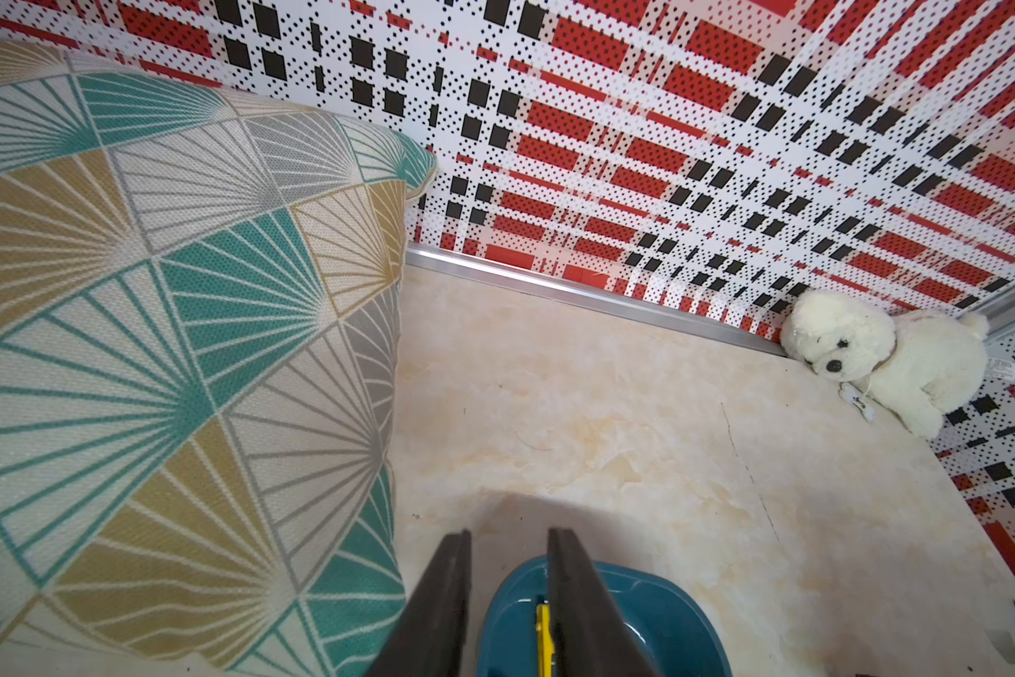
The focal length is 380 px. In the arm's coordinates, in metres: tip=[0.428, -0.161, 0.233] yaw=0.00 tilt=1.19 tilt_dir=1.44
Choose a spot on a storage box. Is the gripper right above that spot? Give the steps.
Storage box: pixel (662, 611)
Where the gripper would land: (405, 632)
Gap right in the image: about 0.175 m
Gap up in the image: about 0.012 m
Image right, in the arm's axes = (cos(yaw), sin(yaw)) = (cos(0.00), sin(0.00)) = (1.000, 0.000)
Image up, in the arm's axes = (-sin(yaw), cos(yaw)) = (0.000, 1.000)
Move = gap right * image right + gap up * image up = 0.175 * (1.000, 0.000) + 0.012 * (0.000, 1.000) = (0.175, 0.012) m
Goal = tip + move = (0.428, -0.161) + (0.175, 0.012) = (0.603, -0.149) m
Distance to move = sqrt(0.175^2 + 0.012^2) = 0.175 m
Lined up (within 0.02 m)? 0.175 >= 0.02, so no
